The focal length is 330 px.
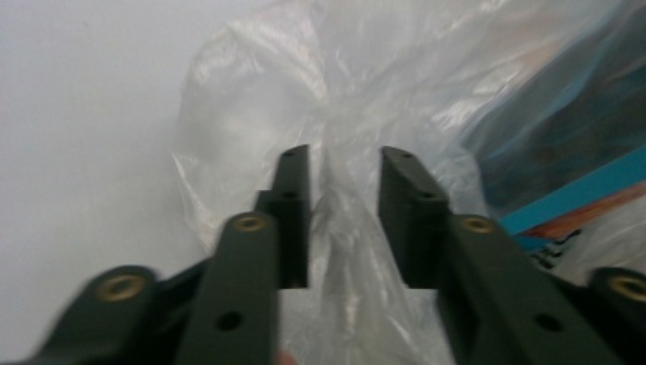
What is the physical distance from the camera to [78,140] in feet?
0.45

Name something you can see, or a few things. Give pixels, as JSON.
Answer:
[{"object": "clear plastic bag", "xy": [335, 98]}]

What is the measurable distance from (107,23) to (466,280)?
204 millimetres

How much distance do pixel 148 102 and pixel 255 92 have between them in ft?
0.16

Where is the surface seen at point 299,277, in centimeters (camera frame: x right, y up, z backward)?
(-0.6, -2.5, -8.6)

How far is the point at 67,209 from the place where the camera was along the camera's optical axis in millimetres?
122

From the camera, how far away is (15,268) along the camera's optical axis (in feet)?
0.36

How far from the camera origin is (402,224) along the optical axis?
0.09 meters

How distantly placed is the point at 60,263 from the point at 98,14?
5.26 inches

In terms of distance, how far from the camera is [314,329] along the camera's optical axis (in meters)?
0.11

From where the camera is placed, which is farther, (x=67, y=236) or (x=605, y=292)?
(x=67, y=236)

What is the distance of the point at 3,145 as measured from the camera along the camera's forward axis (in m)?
0.13

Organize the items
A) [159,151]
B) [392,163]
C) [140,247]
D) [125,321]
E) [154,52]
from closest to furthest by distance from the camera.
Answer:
[125,321], [392,163], [140,247], [159,151], [154,52]

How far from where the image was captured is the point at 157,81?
0.16 meters

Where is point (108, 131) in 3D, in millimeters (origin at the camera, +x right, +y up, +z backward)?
(-93, 22, -142)

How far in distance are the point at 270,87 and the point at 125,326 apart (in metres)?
0.13

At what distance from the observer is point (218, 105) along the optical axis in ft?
0.49

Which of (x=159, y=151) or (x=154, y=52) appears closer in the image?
(x=159, y=151)
